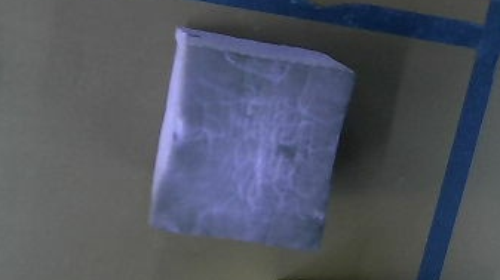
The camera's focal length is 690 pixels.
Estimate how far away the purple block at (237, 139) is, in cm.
22.3
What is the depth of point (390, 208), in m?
0.293
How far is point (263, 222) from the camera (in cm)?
22.3
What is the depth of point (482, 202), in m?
0.296
